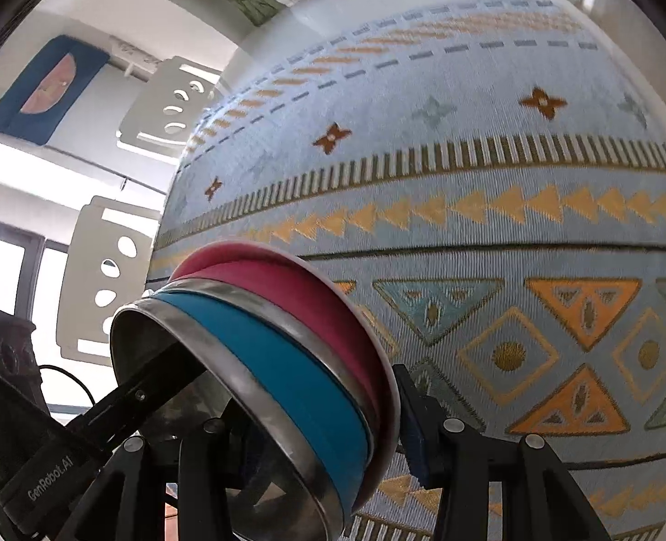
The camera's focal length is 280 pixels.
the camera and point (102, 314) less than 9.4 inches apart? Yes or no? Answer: no
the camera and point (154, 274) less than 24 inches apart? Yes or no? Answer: yes
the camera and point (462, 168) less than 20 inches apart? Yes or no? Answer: yes
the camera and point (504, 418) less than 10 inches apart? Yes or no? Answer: yes
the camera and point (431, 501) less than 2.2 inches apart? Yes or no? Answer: no
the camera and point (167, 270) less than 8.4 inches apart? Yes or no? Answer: no
